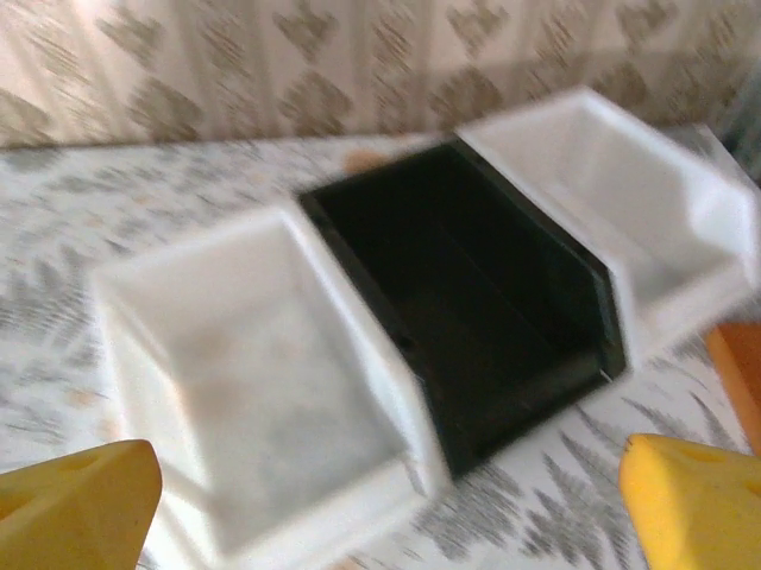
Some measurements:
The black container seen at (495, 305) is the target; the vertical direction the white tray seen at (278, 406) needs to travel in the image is up.
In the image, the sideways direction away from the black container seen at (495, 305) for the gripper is left.
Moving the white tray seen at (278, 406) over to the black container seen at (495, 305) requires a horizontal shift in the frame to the right.
